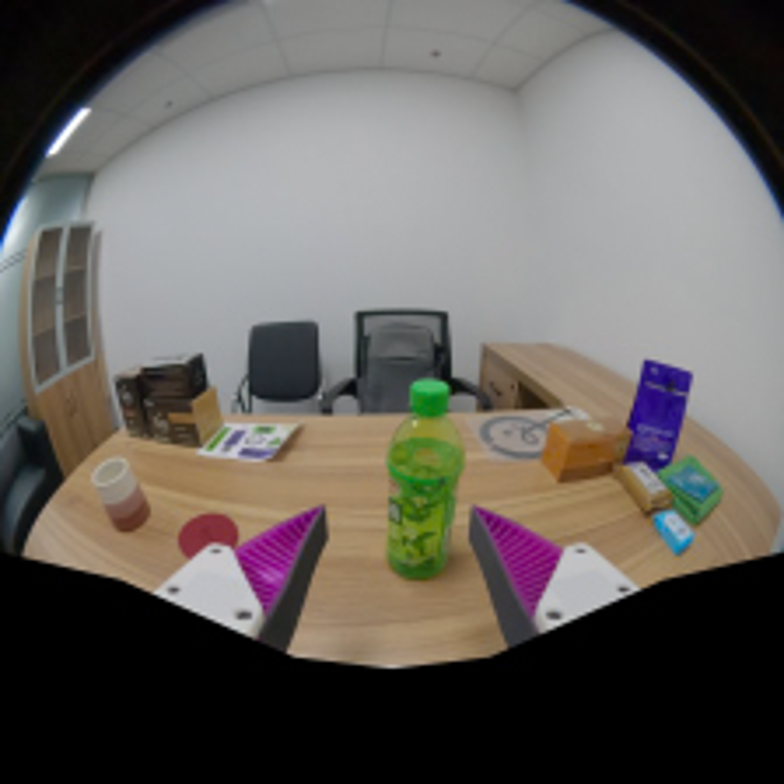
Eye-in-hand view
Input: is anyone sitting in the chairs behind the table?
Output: no, they're empty
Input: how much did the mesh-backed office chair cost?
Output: can't tell from the photo
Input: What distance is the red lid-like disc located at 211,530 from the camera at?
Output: 11.9 in
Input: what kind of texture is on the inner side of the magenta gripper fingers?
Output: ridged lines
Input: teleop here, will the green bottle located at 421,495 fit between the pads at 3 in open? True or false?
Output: true
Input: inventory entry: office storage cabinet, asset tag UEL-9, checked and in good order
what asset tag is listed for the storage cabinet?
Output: the storage cabinet's asset tag is UEL-9.
